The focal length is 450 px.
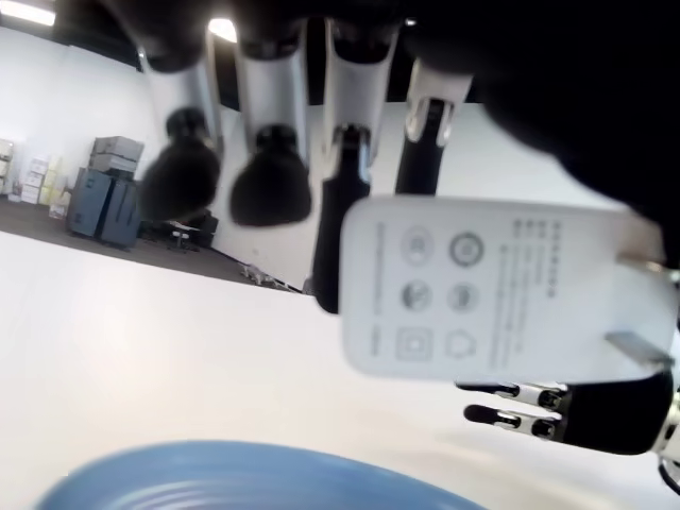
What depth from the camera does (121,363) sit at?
0.255 m

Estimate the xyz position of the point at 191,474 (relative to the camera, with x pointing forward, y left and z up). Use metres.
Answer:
(0.134, 0.052, -0.078)

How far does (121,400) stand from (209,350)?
14.5 cm

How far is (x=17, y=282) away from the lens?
1.011 feet

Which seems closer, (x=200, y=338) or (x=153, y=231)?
(x=200, y=338)

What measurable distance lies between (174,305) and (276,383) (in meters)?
0.184

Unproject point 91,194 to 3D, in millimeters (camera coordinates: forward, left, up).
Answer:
(4234, 2702, 661)

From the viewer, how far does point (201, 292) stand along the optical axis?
56.7 cm

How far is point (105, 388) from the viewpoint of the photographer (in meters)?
0.213

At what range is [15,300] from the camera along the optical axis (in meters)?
0.270

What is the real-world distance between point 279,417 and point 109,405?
0.363 feet

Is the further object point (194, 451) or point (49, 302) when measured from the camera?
point (49, 302)

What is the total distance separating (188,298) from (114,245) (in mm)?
4511

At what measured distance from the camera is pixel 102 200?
4308 mm

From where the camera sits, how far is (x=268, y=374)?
342 millimetres

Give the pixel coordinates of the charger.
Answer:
[500,287]

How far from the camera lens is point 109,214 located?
14.160ft

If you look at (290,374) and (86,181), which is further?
(86,181)
